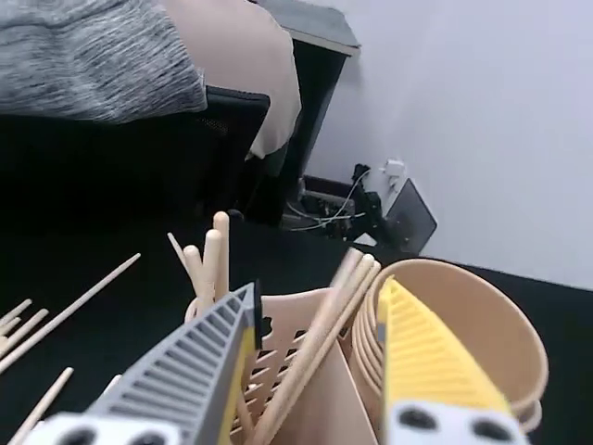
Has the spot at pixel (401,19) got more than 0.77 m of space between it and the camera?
Yes.
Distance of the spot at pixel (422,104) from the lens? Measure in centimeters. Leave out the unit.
152.6
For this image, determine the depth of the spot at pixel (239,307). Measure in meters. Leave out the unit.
0.118
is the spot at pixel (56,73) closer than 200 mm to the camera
No.
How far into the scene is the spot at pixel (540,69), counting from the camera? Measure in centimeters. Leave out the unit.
101.5
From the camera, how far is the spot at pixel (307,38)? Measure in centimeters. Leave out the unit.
146.5
